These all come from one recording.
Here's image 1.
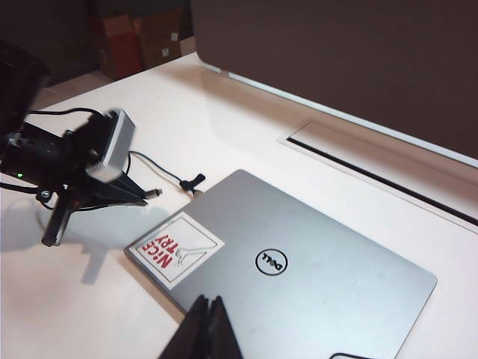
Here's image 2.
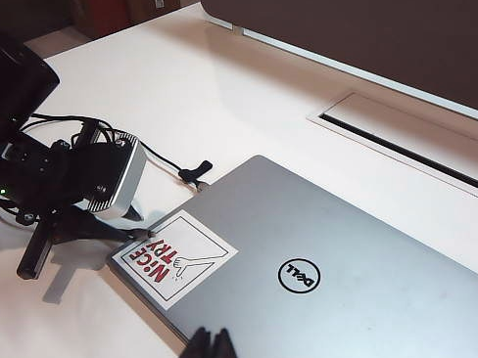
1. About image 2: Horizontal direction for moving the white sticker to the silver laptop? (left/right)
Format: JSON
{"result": "right"}
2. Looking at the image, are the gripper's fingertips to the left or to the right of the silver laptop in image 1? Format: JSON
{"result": "left"}
